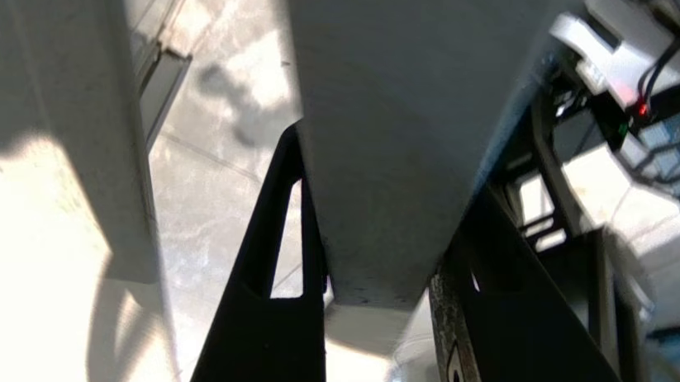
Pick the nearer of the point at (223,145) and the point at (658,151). The point at (223,145) and the point at (658,151) differ in depth, and the closer of them is the point at (658,151).
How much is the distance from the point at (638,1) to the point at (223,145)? Measured point to point, the point at (638,1) and the point at (223,145) are 84.9 cm apart.
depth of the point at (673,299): The distance between the camera and the point at (673,299) comes out to 141.5 cm.
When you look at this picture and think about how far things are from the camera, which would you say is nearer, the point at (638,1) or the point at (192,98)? In this photo, of the point at (638,1) and the point at (192,98), the one closer to the camera is the point at (638,1).
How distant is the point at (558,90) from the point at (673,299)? The real-world distance between the point at (673,299) and the point at (558,90) is approximately 86.7 cm.
